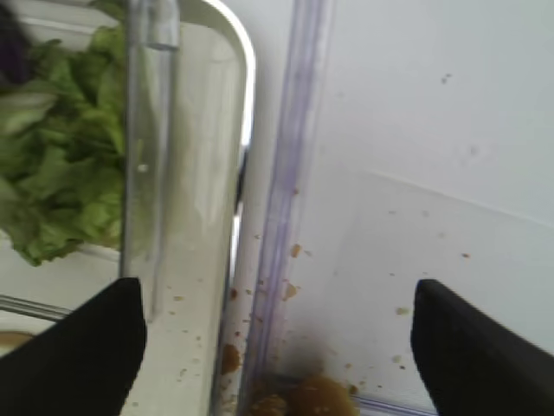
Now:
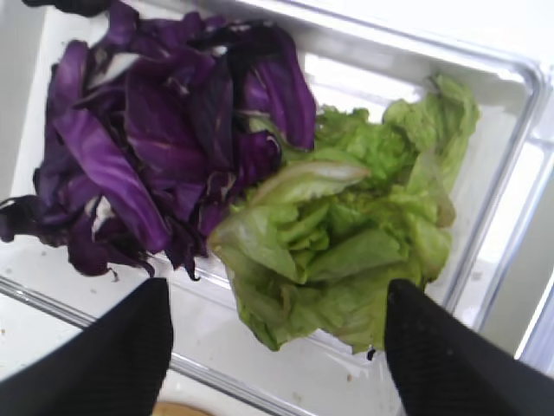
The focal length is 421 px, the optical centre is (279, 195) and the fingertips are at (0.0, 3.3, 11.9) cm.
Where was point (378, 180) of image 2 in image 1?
[80, 101]
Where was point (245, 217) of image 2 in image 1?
out of view
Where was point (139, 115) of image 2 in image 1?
out of view
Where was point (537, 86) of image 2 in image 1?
out of view
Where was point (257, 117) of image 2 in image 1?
out of view
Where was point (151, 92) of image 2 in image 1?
out of view
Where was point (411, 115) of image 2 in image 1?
[115, 40]
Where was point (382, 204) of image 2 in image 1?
[82, 122]
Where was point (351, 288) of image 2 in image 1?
[99, 201]
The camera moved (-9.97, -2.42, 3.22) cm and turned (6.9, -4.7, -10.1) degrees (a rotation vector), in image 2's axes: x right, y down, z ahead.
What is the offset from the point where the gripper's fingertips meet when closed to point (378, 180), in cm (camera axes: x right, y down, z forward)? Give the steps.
Match in image 1: (80, 101)
Lens distortion: small
Without the rotation = (80, 101) rotated by (-6.9, 4.7, 10.1) degrees = (139, 127)
Shift in x = 139 - 378 = -239 px
Pixels from centre = 139 - 279 = -140 px
Depth = (focal length × move right - pixels from centre × move ahead) / shift = (421 × (-9.97) - (-140) × 3.22) / (-239) = (-4197.37 - (-450.8)) / (-239) = -3746.57 / (-239) = 15.7 cm
Right of the camera = (x - centre x) × depth / focal length = (378 - 279) × 15.7 / 421 = 3.7 cm
Down from the camera = (y - centre y) × depth / focal length = (180 - 195) × 15.7 / 421 = -0.6 cm
Offset = (right, down, depth) - fingertips = (3.7, -0.6, 15.7) - (0.0, 3.3, 11.9) = (3.7, -3.9, 3.8) cm
Between the fingers? no
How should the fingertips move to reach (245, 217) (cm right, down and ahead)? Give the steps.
Match in image 1: out of view, so can't triangulate
Depth ≈ 16.0 cm
Right of the camera = (x - centre x) × depth / focal length = (245 - 279) × 16.0 / 421 = -1.3 cm
Down from the camera = (y - centre y) × depth / focal length = (217 - 195) × 16.0 / 421 = 0.8 cm
Offset = (right, down, depth) - fingertips = (-1.3, 0.8, 16.0) - (0.0, 3.3, 11.9) = (-1.3, -2.5, 4.1) cm
Between the fingers? no
